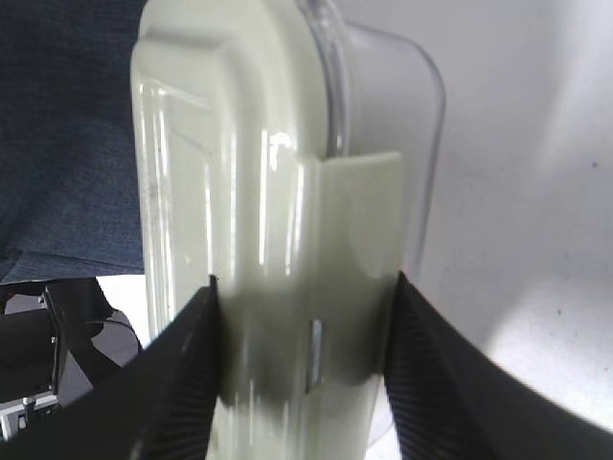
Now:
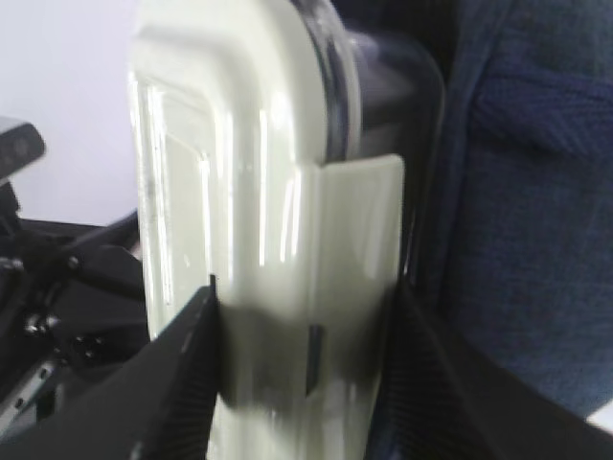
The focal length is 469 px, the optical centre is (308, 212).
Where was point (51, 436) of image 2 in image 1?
on the gripper
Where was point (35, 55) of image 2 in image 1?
out of view
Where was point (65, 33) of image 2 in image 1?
out of view
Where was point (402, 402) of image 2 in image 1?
on the gripper
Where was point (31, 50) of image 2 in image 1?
out of view
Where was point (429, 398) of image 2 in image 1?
on the gripper
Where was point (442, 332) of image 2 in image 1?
on the gripper
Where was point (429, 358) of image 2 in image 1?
on the gripper
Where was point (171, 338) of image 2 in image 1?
on the gripper
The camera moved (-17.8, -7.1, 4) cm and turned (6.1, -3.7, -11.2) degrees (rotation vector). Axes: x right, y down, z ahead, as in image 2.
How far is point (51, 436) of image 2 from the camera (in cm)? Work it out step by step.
In image 1: it moves with the camera, so can't triangulate
Depth by eye ≈ 6.1 cm
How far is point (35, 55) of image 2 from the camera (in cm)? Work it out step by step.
In image 1: out of view, so can't triangulate
Depth by eye ≈ 54.1 cm
